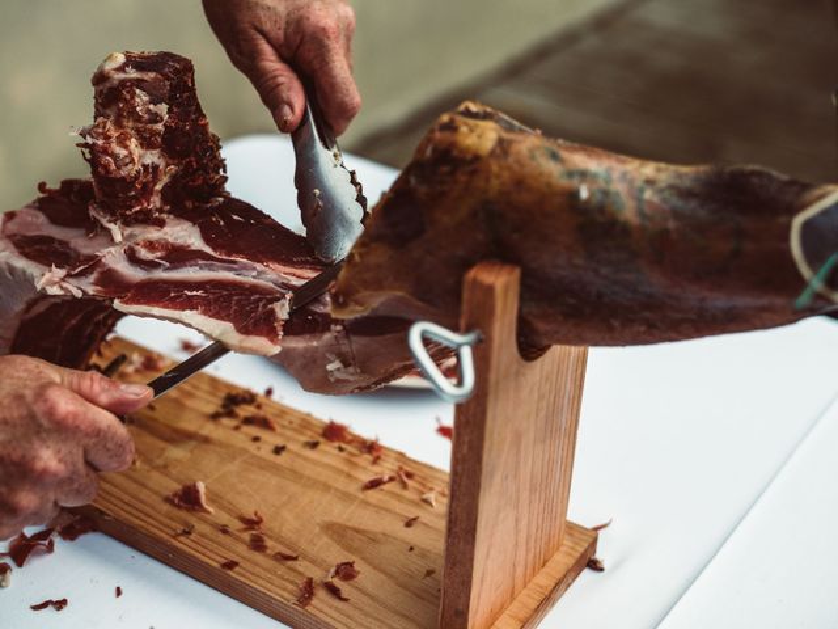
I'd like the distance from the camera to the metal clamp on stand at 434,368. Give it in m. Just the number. 0.99
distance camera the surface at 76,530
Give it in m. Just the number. 1.26
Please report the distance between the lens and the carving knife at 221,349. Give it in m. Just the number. 1.16
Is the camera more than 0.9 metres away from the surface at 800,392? yes
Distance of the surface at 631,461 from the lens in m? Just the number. 1.34
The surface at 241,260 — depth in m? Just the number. 1.24
